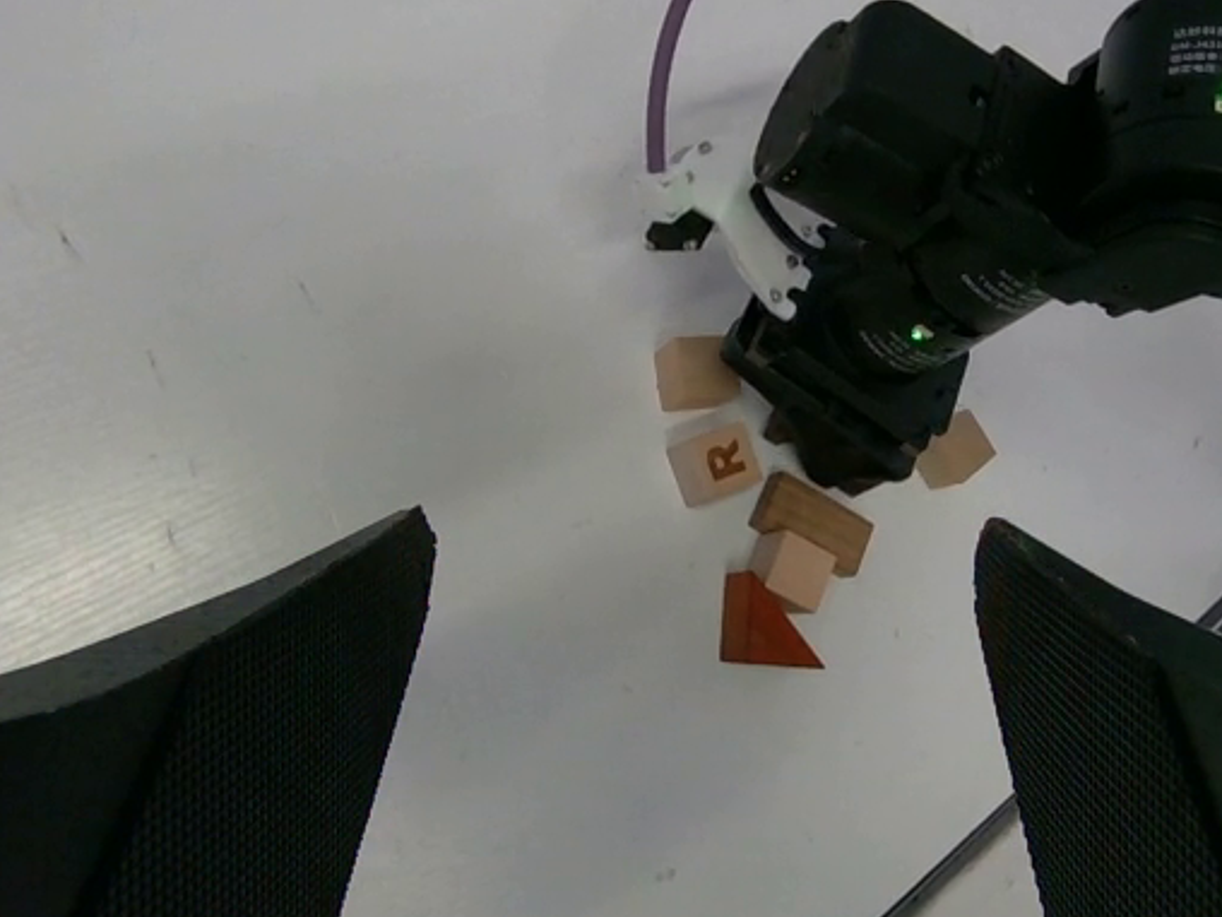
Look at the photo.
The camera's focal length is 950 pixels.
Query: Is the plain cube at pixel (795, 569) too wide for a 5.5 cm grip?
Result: No
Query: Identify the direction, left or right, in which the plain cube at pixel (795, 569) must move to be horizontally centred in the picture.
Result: Left
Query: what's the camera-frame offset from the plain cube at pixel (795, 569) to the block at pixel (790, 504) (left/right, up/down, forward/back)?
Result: Left by 0.1 cm; up by 2.8 cm; forward by 2.2 cm
